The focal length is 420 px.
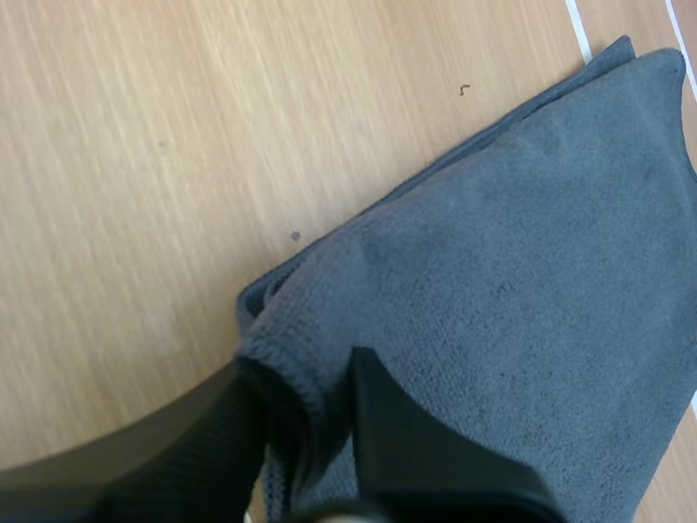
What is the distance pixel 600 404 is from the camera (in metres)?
0.198

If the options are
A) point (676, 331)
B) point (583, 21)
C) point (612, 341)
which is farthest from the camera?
point (583, 21)

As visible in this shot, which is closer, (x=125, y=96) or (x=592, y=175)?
(x=125, y=96)

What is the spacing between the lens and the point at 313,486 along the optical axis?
11.5cm

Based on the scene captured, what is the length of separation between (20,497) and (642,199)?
298mm

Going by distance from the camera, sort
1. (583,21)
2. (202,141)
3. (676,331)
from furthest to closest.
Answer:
1. (583,21)
2. (676,331)
3. (202,141)

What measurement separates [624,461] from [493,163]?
15.3 cm

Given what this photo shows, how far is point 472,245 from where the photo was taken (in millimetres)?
171

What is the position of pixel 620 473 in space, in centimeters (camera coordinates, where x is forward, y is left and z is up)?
(19.3, -12.2, -9.9)

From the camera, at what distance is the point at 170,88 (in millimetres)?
130

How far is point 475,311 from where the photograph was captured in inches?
6.55

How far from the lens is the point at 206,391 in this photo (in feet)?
0.298

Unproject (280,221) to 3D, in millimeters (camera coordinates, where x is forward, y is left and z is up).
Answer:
(142, 25, 12)

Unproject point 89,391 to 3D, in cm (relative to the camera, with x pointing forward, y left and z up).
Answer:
(10.7, 6.8, -3.4)

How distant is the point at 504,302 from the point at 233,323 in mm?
110

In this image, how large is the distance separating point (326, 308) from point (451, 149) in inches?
4.19

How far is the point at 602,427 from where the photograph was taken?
7.69 inches

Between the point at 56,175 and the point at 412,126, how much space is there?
129 mm

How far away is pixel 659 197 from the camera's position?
0.262 metres

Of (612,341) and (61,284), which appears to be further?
(612,341)

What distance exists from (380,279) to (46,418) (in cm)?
9.9

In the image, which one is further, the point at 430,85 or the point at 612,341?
the point at 612,341

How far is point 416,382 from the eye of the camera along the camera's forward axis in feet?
0.479
